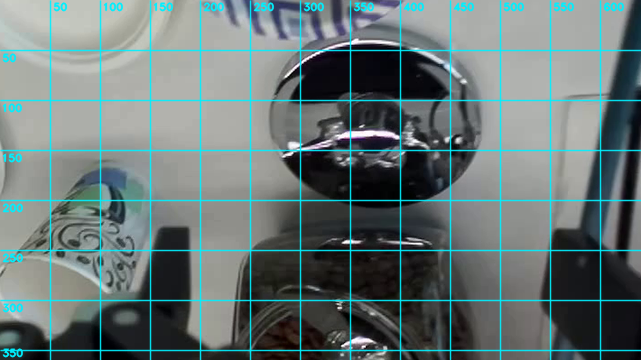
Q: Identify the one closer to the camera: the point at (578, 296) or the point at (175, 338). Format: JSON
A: {"value": "point at (175, 338)"}
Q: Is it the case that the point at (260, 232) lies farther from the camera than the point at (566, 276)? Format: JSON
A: {"value": true}
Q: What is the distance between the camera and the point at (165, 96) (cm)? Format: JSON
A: {"value_cm": 43.3}
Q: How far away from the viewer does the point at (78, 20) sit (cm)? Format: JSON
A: {"value_cm": 40.3}
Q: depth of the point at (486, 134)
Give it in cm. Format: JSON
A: {"value_cm": 42.1}
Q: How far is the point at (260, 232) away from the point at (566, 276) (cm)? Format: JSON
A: {"value_cm": 35.7}
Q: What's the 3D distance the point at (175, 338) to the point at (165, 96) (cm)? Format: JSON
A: {"value_cm": 34.7}
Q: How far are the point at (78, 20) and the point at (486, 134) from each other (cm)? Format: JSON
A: {"value_cm": 26.3}
